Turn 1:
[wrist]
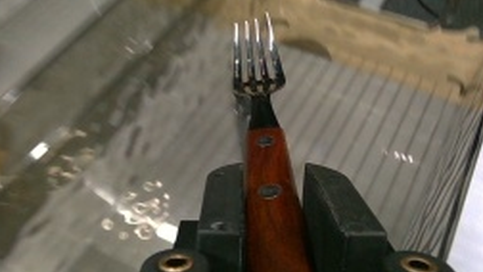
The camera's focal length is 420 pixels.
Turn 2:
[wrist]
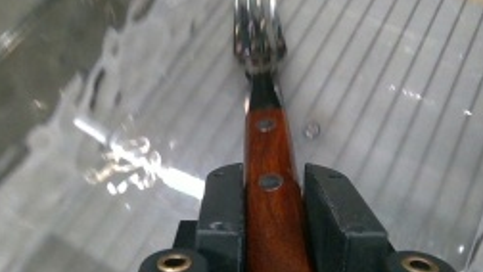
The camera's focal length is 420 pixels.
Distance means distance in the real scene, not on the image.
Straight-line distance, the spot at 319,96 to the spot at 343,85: 0.5 inches.
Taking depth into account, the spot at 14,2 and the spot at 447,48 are 7.3 inches apart.
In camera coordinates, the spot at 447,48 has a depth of 7.9 inches.
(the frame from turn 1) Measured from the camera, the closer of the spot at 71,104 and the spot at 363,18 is the spot at 71,104.
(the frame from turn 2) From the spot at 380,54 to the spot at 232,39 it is 2.8 inches.
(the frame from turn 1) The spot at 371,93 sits 11.2 inches from the camera.
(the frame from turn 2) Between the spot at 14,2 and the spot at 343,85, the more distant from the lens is the spot at 343,85.
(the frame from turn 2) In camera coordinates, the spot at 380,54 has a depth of 7.9 inches.
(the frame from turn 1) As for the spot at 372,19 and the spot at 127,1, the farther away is the spot at 372,19.
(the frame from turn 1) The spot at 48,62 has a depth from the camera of 7.8 inches.
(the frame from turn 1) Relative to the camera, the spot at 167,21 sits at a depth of 10.9 inches.
